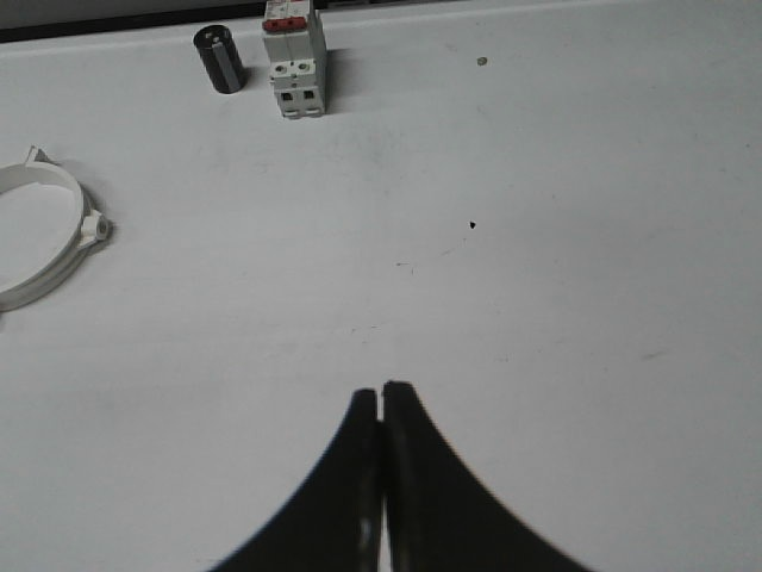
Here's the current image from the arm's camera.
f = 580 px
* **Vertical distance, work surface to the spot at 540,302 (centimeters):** 0.0
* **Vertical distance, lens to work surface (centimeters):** 33.1
